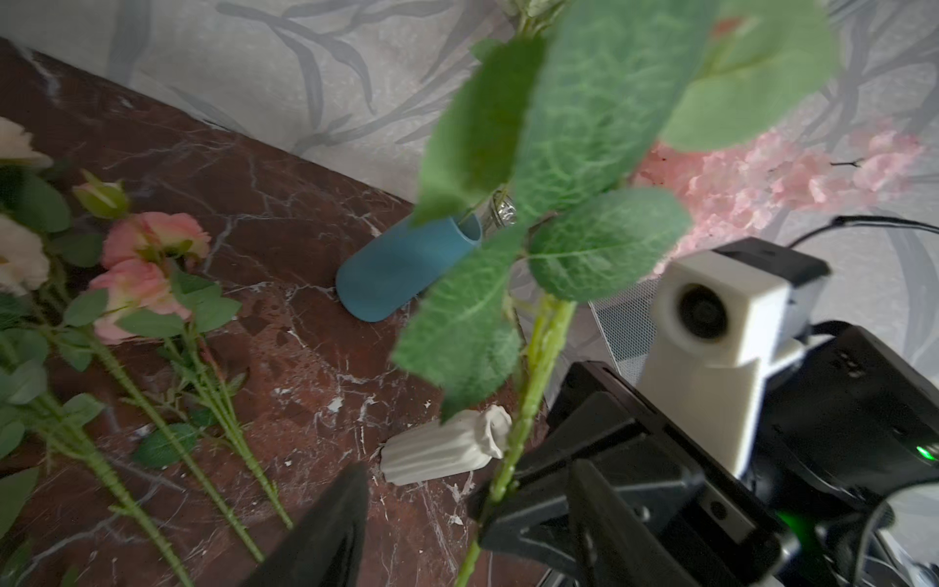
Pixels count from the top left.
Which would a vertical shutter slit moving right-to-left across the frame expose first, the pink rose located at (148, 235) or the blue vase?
the blue vase
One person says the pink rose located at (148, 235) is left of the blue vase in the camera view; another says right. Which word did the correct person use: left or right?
left
